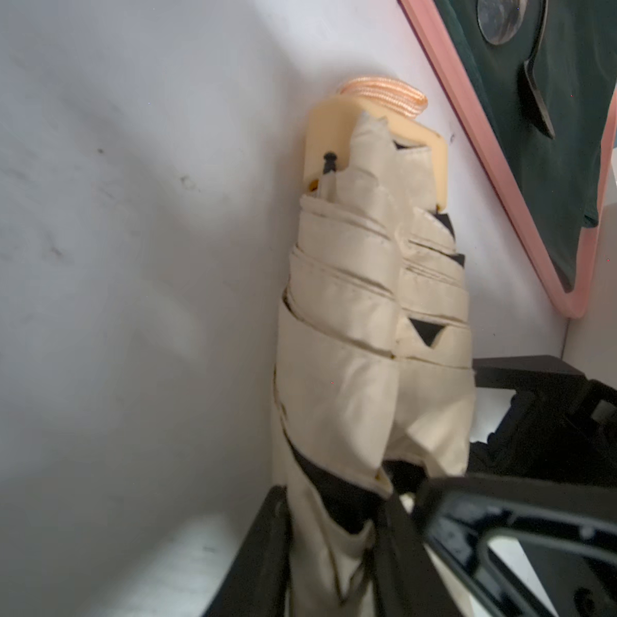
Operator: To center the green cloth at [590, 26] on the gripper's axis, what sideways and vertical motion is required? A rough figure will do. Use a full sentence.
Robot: Centering the claw on the green cloth at [590, 26] means moving it 22 cm to the right and 15 cm up.
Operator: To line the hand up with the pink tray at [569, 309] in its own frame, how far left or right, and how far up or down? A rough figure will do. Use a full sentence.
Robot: Aligning the claw with the pink tray at [569, 309] in the gripper frame takes 19 cm to the right and 4 cm down.
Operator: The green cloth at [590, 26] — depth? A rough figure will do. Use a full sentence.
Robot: The green cloth at [590, 26] has a depth from the camera of 30 cm.
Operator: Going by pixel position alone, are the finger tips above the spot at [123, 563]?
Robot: Yes.
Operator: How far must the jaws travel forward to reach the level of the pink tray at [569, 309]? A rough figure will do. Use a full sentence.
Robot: Measured along the approach axis, the fingertips are short of the pink tray at [569, 309] by 18 cm.
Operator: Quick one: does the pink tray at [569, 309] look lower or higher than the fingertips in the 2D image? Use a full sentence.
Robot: The pink tray at [569, 309] is higher in the 2D image.
